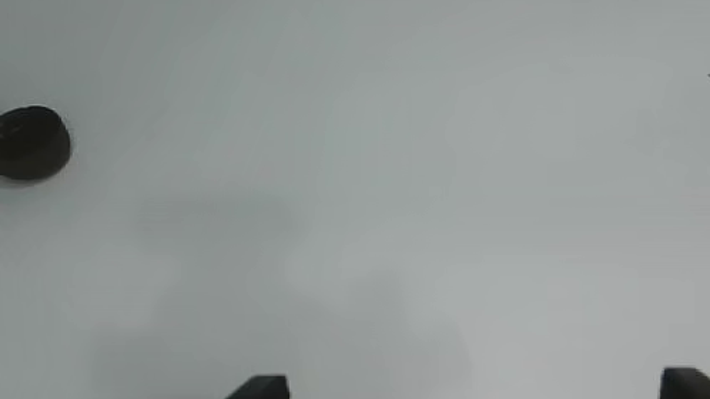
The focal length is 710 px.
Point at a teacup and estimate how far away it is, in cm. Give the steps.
Location: (32, 143)
Endpoints: (35, 106), (35, 181)
Span in pixels = 181 - 106 = 75 px
Actual span ≈ 4.8 cm
Depth = focal length * actual span / span in pixels = 710 * 4.8 / 75 = 45.4 cm
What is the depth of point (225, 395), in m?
0.359
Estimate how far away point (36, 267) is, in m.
0.399
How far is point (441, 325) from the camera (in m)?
0.385
